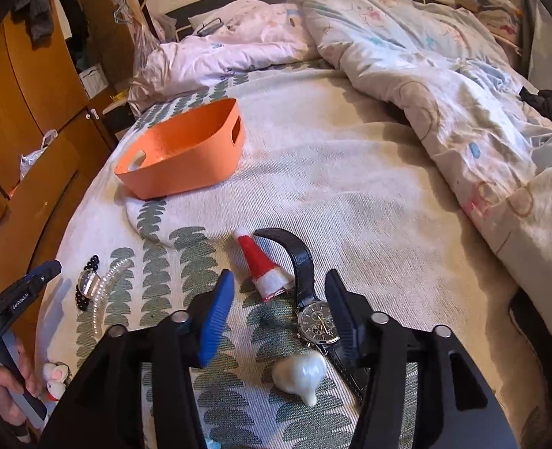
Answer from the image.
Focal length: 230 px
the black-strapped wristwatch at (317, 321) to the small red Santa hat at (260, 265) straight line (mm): 63
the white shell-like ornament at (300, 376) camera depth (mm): 113
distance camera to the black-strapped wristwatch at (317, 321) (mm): 159
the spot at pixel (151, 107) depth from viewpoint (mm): 677
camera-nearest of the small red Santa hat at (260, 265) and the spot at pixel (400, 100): small red Santa hat at (260, 265)
